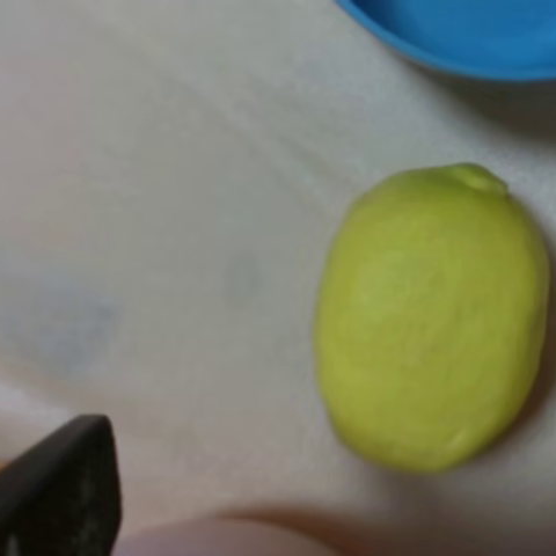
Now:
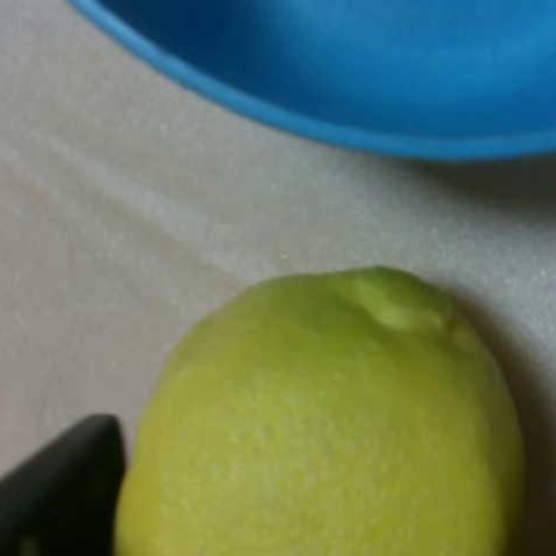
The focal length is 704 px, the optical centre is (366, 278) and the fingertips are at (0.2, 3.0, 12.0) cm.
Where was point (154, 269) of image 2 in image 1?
[313, 181]
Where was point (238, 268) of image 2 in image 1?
[365, 181]
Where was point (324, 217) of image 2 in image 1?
[421, 147]
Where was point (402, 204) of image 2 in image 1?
[471, 139]
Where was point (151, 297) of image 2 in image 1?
[310, 200]
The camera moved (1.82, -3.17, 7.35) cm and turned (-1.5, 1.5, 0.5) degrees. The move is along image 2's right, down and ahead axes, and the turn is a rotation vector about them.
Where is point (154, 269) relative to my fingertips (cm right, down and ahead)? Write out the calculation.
In image 1: (313, 181)
Lens distortion: small
With the camera's turn undone = (313, 181) rotated by (1.5, -1.5, -0.5) degrees = (293, 162)
Shift in x = 293 - 154 = 139 px
Pixels from centre = 293 - 366 = -73 px
Depth = (focal length · move right - pixels from centre · move ahead) / shift = (704 · 1.82 - (-73) · 7.35) / 139 = (1281.28 - (-536.55)) / 139 = 1817.83 / 139 = 13.1 cm
Right of the camera = (x - centre x) · depth / focal length = (154 - 366) · 13.1 / 704 = -3.9 cm
Down from the camera = (y - centre y) · depth / focal length = (269 - 278) · 13.1 / 704 = -0.2 cm
Offset = (right, down, depth) - fingertips = (-3.9, -0.2, 13.1) - (0.2, 3.0, 12.0) = (-4.1, -3.2, 1.1) cm
Between the fingers? no
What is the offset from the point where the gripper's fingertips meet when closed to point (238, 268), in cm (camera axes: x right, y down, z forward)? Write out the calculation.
In image 1: (365, 181)
Lens distortion: small
With the camera's turn undone = (365, 181) rotated by (1.5, -1.5, -0.5) degrees = (346, 162)
Shift in x = 346 - 238 = 108 px
Pixels from centre = 346 - 366 = -20 px
Depth = (focal length · move right - pixels from centre · move ahead) / shift = (704 · 1.82 - (-20) · 7.35) / 108 = (1281.28 - (-147)) / 108 = 1428.28 / 108 = 13.2 cm
Right of the camera = (x - centre x) · depth / focal length = (238 - 366) · 13.2 / 704 = -2.4 cm
Down from the camera = (y - centre y) · depth / focal length = (268 - 278) · 13.2 / 704 = -0.2 cm
Offset = (right, down, depth) - fingertips = (-2.4, -0.2, 13.2) - (0.2, 3.0, 12.0) = (-2.6, -3.2, 1.2) cm
Between the fingers? no
